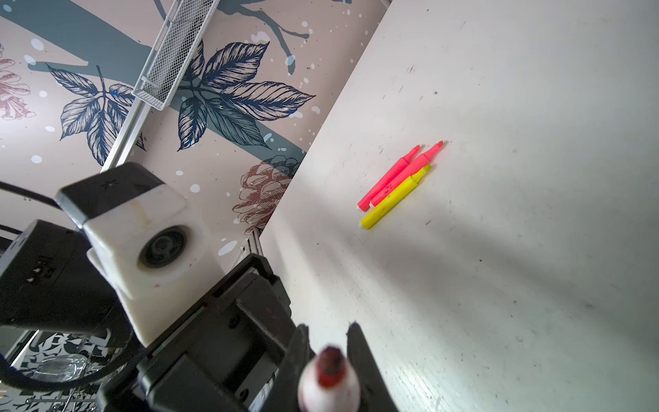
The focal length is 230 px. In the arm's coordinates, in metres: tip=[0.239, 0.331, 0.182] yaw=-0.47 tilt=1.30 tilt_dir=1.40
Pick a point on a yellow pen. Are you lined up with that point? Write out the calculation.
Yellow pen: pixel (394, 199)
Where the gripper would land if lowered straight down: (482, 371)
Offset right in the image ≈ -0.031 m
Offset up in the image ≈ 0.183 m
Image right, in the arm's axes = (cos(yaw), sin(yaw)) = (cos(-0.47), sin(-0.47)) = (0.892, -0.453)
Image up, in the arm's axes = (-sin(yaw), cos(yaw)) = (0.453, 0.892)
Move = offset right × image right + offset up × image up = -0.031 × (0.892, -0.453) + 0.183 × (0.453, 0.892) = (0.055, 0.177) m
Target = tip + move = (0.239, 0.331) + (0.055, 0.177) = (0.294, 0.508) m
Length of the move = √(0.055² + 0.177²) = 0.185 m
Lined up (within 0.02 m)? 0.185 ≥ 0.02, so no
